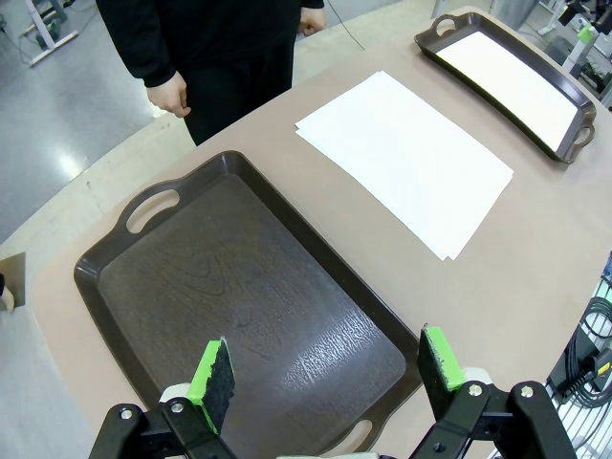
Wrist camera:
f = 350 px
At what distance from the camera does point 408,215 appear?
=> approx. 0.472 m
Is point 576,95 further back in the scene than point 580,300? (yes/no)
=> yes
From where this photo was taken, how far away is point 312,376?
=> approx. 0.369 m
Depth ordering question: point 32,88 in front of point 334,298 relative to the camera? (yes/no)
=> no
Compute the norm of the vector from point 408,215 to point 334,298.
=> approx. 0.165 m
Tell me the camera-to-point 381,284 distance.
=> approx. 0.434 m
